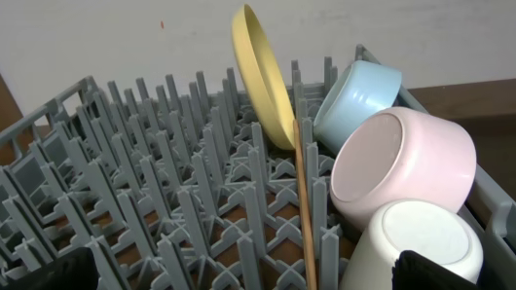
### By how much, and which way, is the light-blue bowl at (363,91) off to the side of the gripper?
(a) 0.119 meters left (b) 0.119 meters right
(b) 0.119 meters right

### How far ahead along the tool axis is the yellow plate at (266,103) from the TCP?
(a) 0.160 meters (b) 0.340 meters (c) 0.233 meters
(c) 0.233 meters

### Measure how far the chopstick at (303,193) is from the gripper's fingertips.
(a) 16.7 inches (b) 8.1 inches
(b) 8.1 inches

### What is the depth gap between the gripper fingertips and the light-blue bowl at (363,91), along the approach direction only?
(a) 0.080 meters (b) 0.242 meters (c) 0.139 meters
(b) 0.242 meters

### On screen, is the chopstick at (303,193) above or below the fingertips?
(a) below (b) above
(b) above

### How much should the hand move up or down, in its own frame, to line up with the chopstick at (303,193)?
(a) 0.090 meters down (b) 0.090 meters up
(a) 0.090 meters down

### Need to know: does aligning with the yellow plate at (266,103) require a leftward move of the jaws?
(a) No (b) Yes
(a) No

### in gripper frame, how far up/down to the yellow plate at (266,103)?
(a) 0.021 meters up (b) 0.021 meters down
(b) 0.021 meters down

